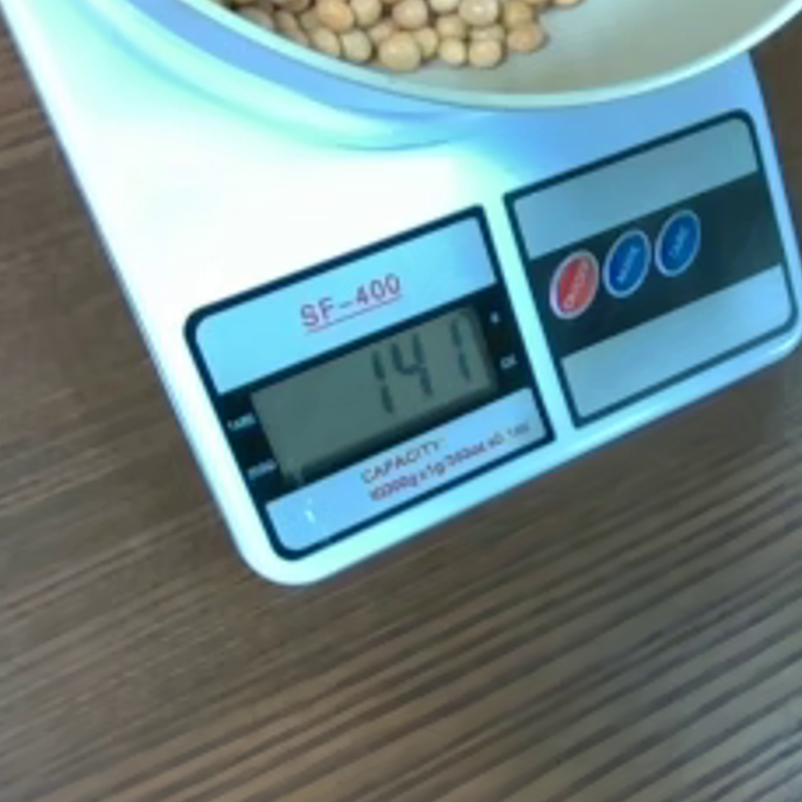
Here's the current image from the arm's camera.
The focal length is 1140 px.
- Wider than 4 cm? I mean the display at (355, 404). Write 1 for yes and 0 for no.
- 0
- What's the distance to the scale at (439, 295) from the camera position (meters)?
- 0.24 m
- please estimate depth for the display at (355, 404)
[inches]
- 9 in
